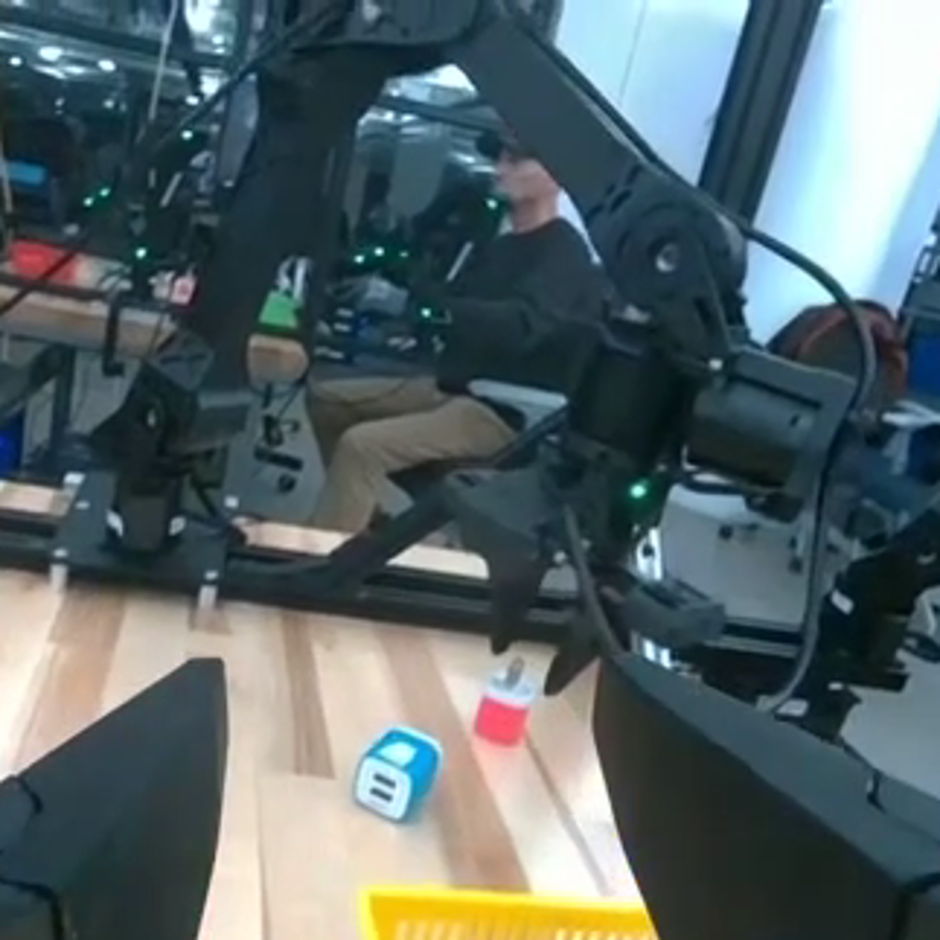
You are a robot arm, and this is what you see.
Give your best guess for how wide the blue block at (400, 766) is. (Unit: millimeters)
About 40 mm.
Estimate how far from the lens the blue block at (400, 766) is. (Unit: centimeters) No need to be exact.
Estimated at 49 cm.
